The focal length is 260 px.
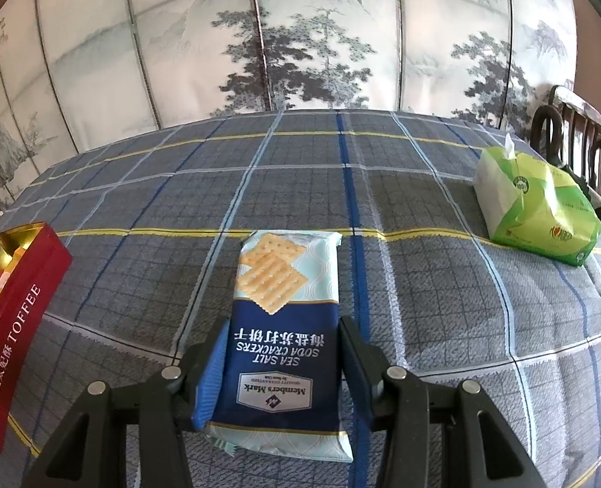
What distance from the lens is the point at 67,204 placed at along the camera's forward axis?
0.285 meters

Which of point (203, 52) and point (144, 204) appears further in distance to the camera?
point (203, 52)

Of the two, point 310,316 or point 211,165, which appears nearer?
point 310,316

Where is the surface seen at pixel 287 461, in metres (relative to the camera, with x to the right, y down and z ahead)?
(-0.004, 0.097, 0.088)

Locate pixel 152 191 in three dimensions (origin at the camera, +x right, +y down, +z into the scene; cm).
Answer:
(-17.3, -6.4, 26.9)

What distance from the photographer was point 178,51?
2.248 ft

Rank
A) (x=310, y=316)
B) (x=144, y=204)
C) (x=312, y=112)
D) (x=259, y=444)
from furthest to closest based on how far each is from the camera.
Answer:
(x=312, y=112)
(x=144, y=204)
(x=310, y=316)
(x=259, y=444)

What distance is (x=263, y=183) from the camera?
0.255m

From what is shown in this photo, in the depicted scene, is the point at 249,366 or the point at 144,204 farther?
the point at 144,204

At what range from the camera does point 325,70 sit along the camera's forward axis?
0.764 meters

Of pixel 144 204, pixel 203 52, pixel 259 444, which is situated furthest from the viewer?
pixel 203 52

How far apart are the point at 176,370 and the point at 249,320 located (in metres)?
0.045

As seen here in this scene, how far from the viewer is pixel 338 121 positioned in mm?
388

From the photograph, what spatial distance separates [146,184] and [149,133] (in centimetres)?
28.5

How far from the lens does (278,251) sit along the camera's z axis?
0.139 metres

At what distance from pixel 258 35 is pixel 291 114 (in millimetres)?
519

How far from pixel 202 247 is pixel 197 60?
2.940 feet

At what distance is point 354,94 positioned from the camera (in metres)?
0.835

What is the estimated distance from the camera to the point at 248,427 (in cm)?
8.1

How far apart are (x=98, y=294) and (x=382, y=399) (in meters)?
0.208

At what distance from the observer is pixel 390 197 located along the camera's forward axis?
0.226m

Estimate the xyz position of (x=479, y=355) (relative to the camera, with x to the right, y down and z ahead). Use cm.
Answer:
(10.4, 6.2, 11.3)

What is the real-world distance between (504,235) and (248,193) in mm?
234
